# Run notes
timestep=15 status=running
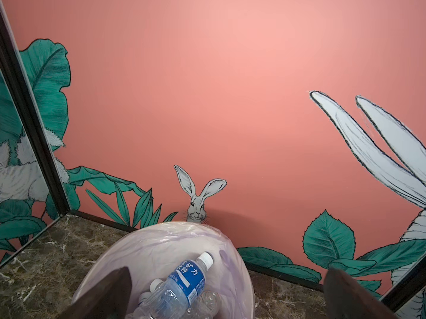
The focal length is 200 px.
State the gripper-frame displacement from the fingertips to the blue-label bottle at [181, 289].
left by 79 millimeters / down by 270 millimeters / forward by 173 millimeters
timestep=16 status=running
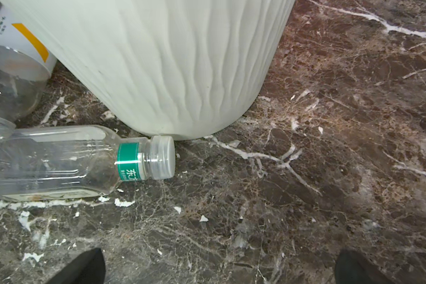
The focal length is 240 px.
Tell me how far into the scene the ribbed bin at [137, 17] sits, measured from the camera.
110 millimeters
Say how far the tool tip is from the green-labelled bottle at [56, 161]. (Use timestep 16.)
184 millimeters
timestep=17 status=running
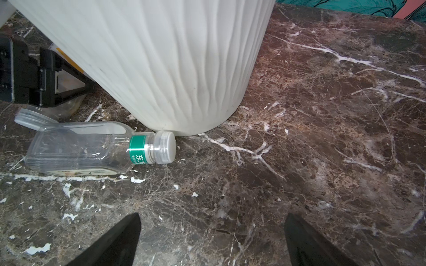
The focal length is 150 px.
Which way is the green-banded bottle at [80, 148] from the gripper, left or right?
left
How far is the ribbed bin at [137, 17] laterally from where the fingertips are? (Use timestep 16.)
left by 35 millimeters
